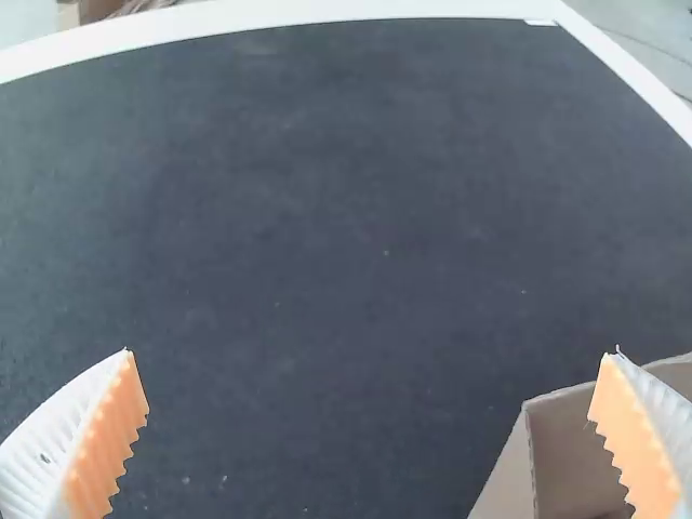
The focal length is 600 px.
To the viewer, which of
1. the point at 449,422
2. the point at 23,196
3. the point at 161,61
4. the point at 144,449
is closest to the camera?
the point at 144,449

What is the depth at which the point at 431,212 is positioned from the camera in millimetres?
541

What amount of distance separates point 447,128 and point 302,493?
431 millimetres

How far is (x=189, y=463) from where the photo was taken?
0.36 m

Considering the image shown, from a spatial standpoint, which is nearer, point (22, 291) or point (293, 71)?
point (22, 291)

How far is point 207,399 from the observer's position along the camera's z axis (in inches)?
15.33

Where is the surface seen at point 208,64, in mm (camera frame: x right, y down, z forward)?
(-207, -259, 685)

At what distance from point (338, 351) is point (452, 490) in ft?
0.43

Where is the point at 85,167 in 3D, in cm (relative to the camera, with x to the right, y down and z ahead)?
(-29.2, -10.5, 53.4)

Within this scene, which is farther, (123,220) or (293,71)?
(293,71)

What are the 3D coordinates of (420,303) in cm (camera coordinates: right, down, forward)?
(3.7, 2.6, 46.8)

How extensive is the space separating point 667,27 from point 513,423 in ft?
13.35

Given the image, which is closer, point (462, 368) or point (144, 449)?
point (144, 449)

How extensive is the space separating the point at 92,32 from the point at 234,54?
0.27 metres

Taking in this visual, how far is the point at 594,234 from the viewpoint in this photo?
55.0cm

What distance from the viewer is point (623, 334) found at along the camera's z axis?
1.542 ft

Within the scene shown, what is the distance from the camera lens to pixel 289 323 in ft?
1.45

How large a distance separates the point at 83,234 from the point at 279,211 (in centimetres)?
18.2

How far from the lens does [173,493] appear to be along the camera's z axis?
340 mm

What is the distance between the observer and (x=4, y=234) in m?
0.46

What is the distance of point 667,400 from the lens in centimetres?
10.6

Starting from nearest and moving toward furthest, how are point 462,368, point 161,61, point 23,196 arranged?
point 462,368
point 23,196
point 161,61

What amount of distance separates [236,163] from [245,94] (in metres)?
0.13
